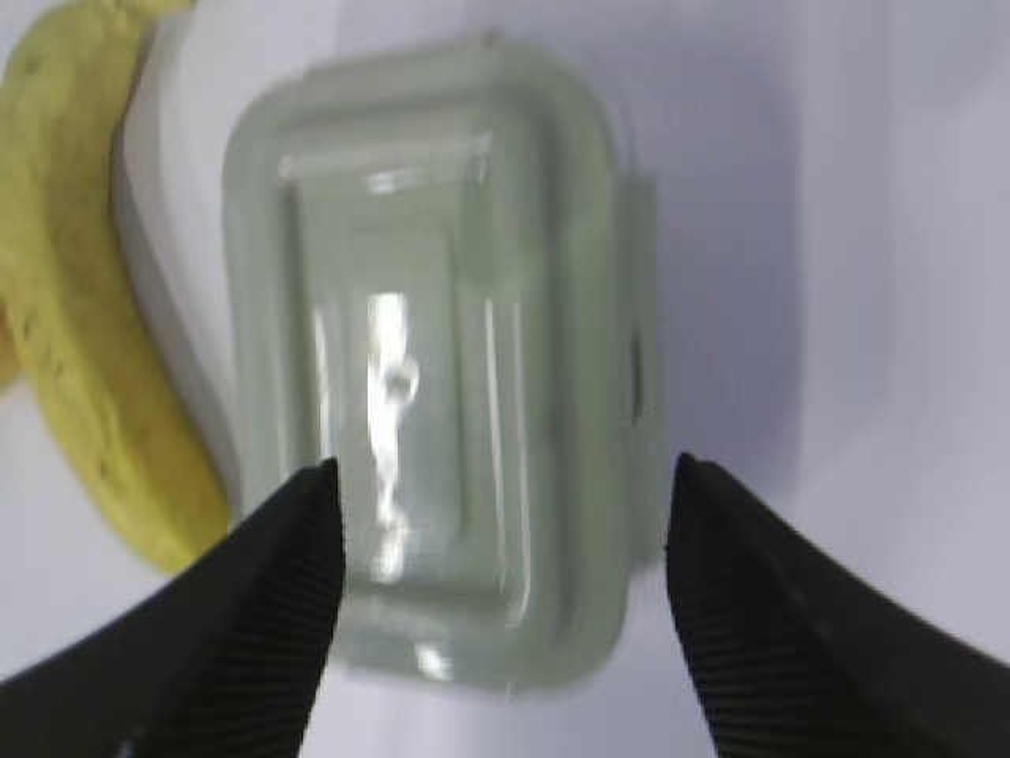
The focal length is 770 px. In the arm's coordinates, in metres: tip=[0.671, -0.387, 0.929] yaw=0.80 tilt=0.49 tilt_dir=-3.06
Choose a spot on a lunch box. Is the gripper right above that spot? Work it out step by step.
Lunch box: at (434, 363)
Where the gripper would land: (581, 443)
Offset right in the picture ≈ -0.034 m
Offset up in the picture ≈ 0.016 m
Picture right, in the arm's axes = (cos(yaw), sin(yaw)) = (cos(0.80), sin(0.80)) = (0.697, 0.717)
Picture up, in the arm's axes = (-sin(yaw), cos(yaw)) = (-0.717, 0.697)
Move = offset right · picture right + offset up · picture up = -0.034 · (0.697, 0.717) + 0.016 · (-0.717, 0.697) = (-0.035, -0.013) m
New position = tip + move = (0.671, -0.387) + (-0.035, -0.013) = (0.636, -0.400) m
Distance to move = √((-0.035)² + (-0.013)²) = 0.037 m
Lined up (within 0.02 m)? 0.037 ≥ 0.02, so no
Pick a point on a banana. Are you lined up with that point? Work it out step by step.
Banana: at (95, 332)
Where the gripper would land: (581, 443)
Offset right in the picture ≈ -0.172 m
Offset up in the picture ≈ 0.015 m
Picture right, in the arm's axes = (cos(yaw), sin(yaw)) = (cos(0.80), sin(0.80)) = (0.697, 0.717)
Picture up, in the arm's axes = (-sin(yaw), cos(yaw)) = (-0.717, 0.697)
Move = offset right · picture right + offset up · picture up = -0.172 · (0.697, 0.717) + 0.015 · (-0.717, 0.697) = (-0.131, -0.113) m
New position = tip + move = (0.671, -0.387) + (-0.131, -0.113) = (0.540, -0.500) m
Distance to move = √((-0.131)² + (-0.113)²) = 0.173 m
Lined up (within 0.02 m)? 0.173 ≥ 0.02, so no
